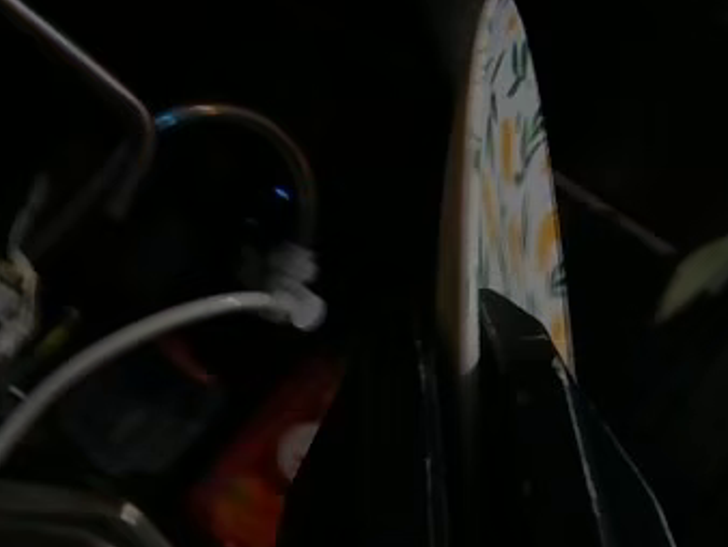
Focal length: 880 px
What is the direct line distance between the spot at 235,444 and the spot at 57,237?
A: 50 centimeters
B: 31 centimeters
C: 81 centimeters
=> B: 31 centimeters
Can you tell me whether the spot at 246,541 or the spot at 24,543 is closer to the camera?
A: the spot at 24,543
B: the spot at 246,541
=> A: the spot at 24,543
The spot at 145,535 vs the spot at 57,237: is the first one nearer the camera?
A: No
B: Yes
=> A: No
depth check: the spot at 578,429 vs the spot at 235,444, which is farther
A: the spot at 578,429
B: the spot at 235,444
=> B: the spot at 235,444
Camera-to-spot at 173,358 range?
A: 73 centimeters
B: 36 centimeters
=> A: 73 centimeters
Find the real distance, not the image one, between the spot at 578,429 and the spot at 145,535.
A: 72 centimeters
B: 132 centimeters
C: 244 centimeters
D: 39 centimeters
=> A: 72 centimeters
